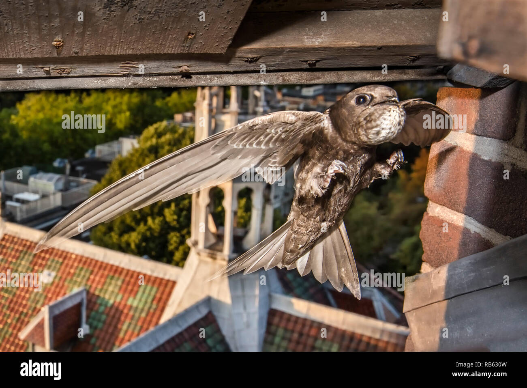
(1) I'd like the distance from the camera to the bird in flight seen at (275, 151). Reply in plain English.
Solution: Along the camera's viewing axis, the bird in flight seen at (275, 151) is 686 millimeters out.
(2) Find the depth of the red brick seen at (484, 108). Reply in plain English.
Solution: The red brick seen at (484, 108) lies at roughly 748 millimeters from the camera.
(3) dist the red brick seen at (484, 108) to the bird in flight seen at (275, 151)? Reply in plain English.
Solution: The actual distance between the red brick seen at (484, 108) and the bird in flight seen at (275, 151) is close to 206 millimeters.
